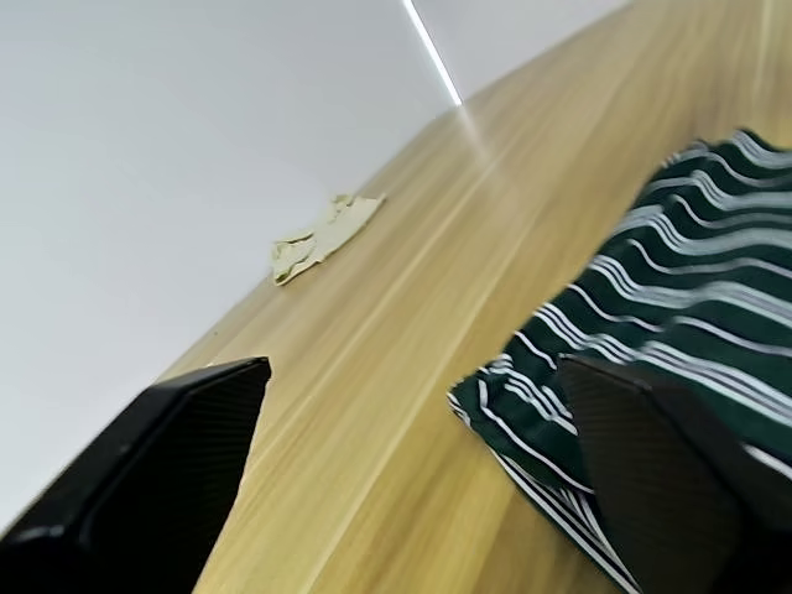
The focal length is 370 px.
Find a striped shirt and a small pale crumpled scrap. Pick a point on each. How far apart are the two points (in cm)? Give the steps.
Striped shirt: pixel (668, 285), depth ≈ 18.0 cm
Small pale crumpled scrap: pixel (324, 236), depth ≈ 65.5 cm
Gap in the image plane ≈ 29.4 cm
Depth gap = 65.5 - 18.0 = 47.5 cm
Straight-line distance = sqrt(gap in the image plane^2 + depth gap^2) = sqrt(29.4^2 + 47.5^2) = 55.9 cm
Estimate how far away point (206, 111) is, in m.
0.613
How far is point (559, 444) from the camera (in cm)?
14.9
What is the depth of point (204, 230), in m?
0.624
